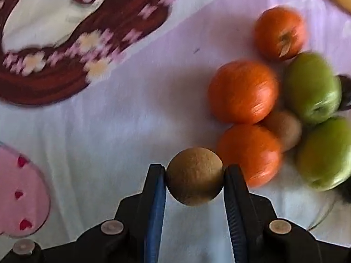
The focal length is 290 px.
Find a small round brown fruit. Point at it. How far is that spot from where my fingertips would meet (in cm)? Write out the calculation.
Where the fingertips would meet: at (191, 174), depth ≈ 13.1 cm
Small round brown fruit: at (194, 176), depth ≈ 11.6 cm
Forward = object depth - fingertip depth = 11.6 - 13.1 = -1.5 cm
Right of the fingertips ≈ 0.2 cm
Down from the fingertips ≈ -0.3 cm
Total distance = sqrt(forward^2 + right^2 + down^2) = sqrt((-1.5)^2 + 0.2^2 + (-0.3)^2) = 1.5 cm
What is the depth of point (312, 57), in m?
0.18
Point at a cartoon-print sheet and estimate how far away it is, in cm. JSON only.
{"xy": [51, 133], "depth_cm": 16.4}
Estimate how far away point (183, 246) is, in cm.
15.3
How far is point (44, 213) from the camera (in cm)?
14.8
